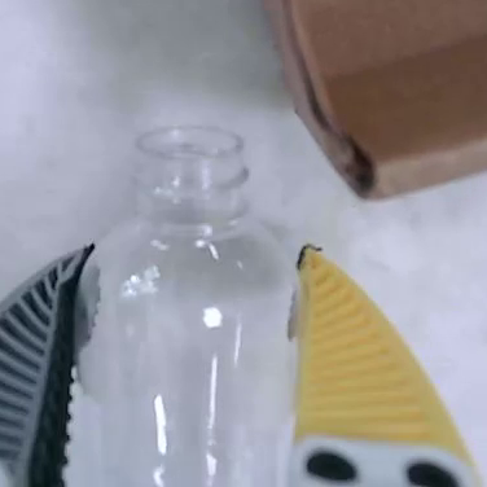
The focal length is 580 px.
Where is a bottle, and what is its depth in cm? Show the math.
Location: (188, 356)
Edges: (77, 306), (295, 306)
Size in pixels = 295 - 77 = 218 px
Physical size ≈ 4.8 cm
Distance = focal length * physical size / size in pixels = 580 * 4.8 / 218 = 12.8 cm
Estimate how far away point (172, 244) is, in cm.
12.5
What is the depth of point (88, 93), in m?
0.123
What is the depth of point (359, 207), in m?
0.123
